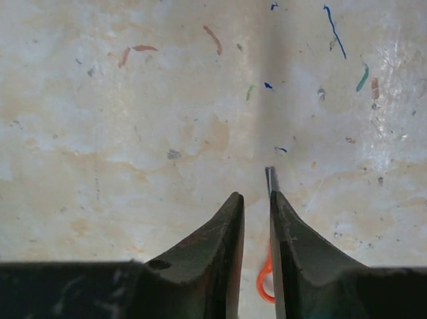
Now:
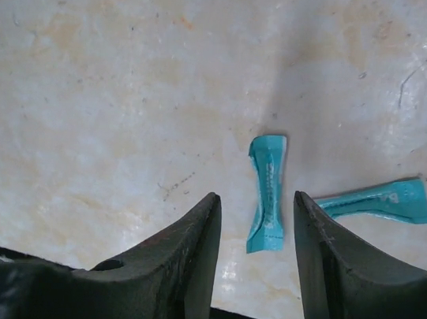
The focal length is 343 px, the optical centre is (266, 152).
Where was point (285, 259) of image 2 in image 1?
out of view
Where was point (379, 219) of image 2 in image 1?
out of view
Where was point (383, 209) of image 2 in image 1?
out of view
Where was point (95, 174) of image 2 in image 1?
out of view
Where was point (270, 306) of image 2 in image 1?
out of view
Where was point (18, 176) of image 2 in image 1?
out of view
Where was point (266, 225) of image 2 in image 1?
out of view
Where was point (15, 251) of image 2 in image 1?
out of view
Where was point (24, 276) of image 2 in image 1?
on the gripper
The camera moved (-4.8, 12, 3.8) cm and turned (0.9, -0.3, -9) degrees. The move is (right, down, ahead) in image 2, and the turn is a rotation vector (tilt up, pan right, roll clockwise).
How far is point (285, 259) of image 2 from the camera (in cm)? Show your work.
Same point in image 1: out of view, so can't triangulate
Depth: about 22.5 cm
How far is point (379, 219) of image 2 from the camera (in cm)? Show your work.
Same point in image 1: out of view, so can't triangulate
Depth: about 20.3 cm
